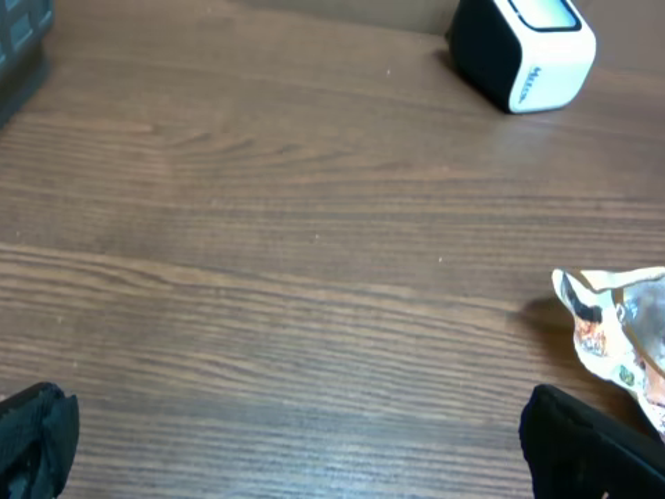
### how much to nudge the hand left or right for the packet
183 mm right, approximately.

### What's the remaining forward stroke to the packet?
117 mm in the pointing direction.

